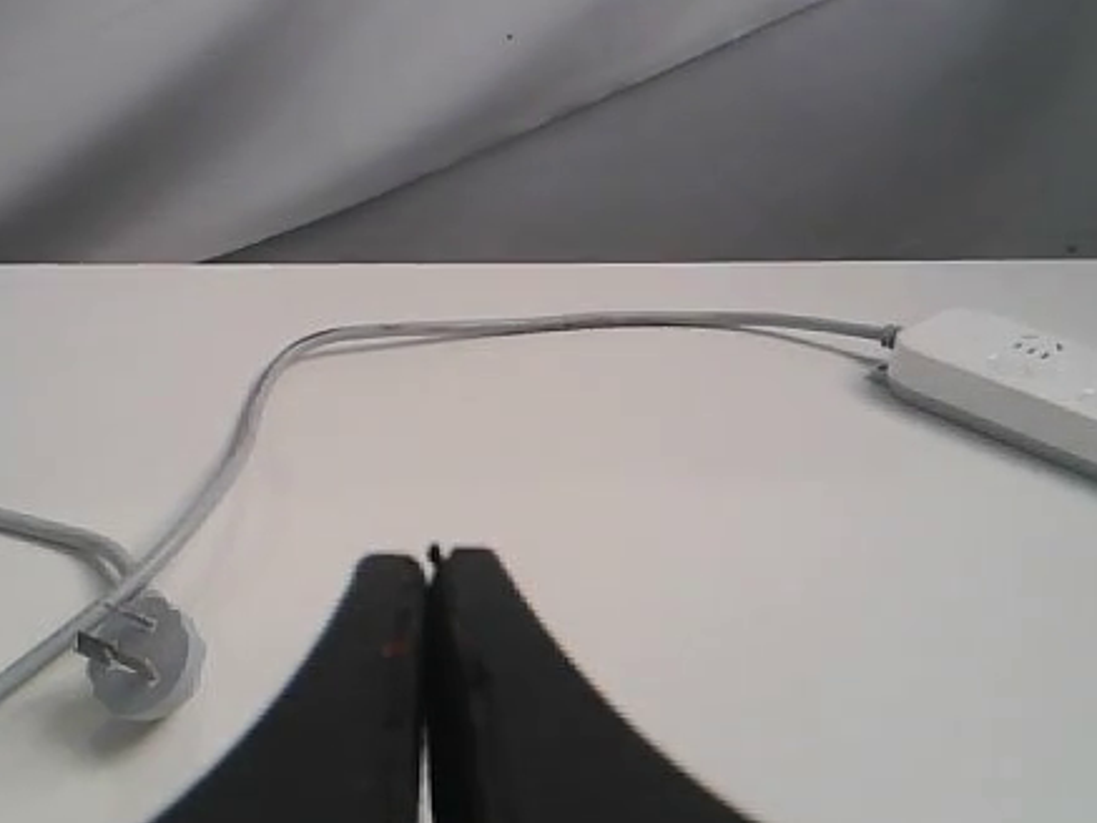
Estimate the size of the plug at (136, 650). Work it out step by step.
True span ≈ 3.8 cm
Edges: (108, 612), (178, 707)
Span in pixels = √((178 - 108)² + (707 - 612)²) = 118 px
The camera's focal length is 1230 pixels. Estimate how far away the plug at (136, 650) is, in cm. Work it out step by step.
Depth = focal length × true span / span in pixels = 1230 × 3.8 / 118 = 39.6 cm
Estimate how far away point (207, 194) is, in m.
1.01
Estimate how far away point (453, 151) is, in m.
1.03
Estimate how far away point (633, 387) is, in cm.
59.3
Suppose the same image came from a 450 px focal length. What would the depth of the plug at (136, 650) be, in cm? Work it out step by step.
Depth = focal length × true span / span in pixels = 450 × 3.8 / 118 = 14.5 cm
